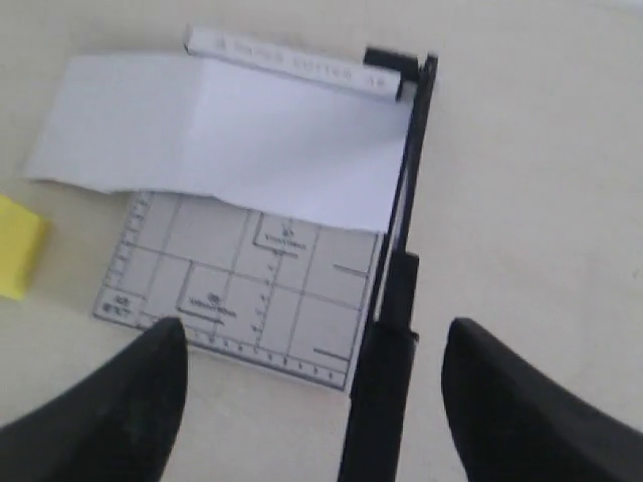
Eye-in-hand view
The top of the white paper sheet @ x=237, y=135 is 4 cm above the table.
